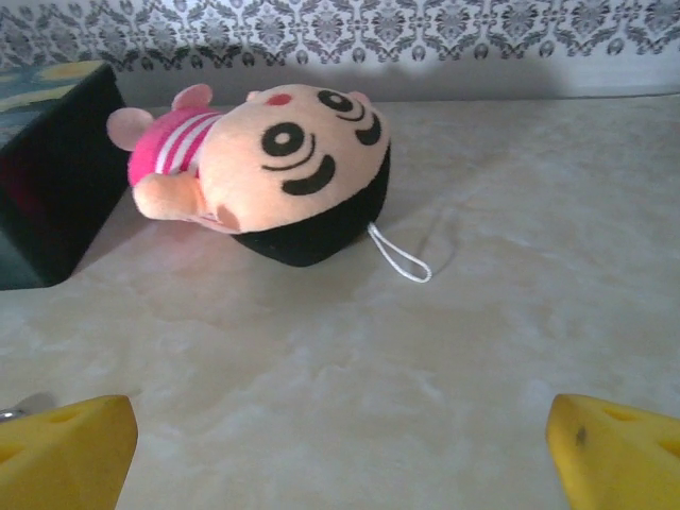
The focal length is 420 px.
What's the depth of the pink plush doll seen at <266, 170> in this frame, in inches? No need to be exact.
8 in
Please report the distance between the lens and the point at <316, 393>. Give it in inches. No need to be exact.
8 in
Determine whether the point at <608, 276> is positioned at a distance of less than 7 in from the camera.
no
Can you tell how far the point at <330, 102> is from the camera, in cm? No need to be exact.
22 cm
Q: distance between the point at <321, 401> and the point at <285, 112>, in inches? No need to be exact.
6 in
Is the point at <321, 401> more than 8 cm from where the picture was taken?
yes
